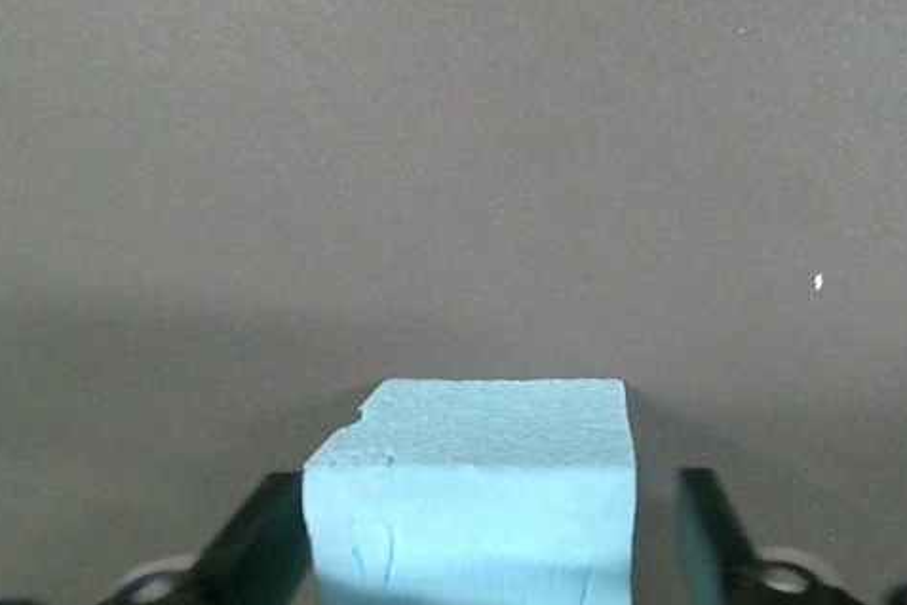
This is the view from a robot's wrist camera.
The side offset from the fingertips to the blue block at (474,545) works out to 1 mm to the left.
